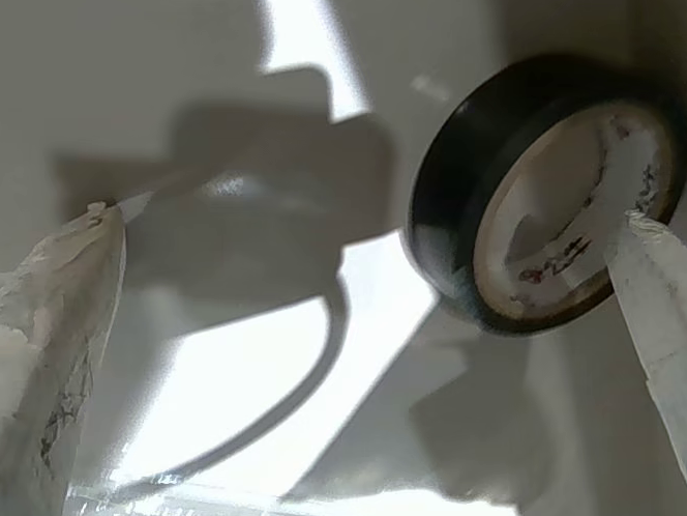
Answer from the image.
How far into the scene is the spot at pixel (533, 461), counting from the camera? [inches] ~8.6 inches
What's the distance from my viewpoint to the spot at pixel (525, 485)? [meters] ~0.223 meters
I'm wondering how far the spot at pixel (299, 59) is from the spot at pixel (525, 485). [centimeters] ~16.4 centimeters
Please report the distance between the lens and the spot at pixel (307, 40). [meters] ~0.125 meters
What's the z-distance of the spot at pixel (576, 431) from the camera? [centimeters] ~22.0 centimeters
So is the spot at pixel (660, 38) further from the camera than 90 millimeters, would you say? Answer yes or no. yes
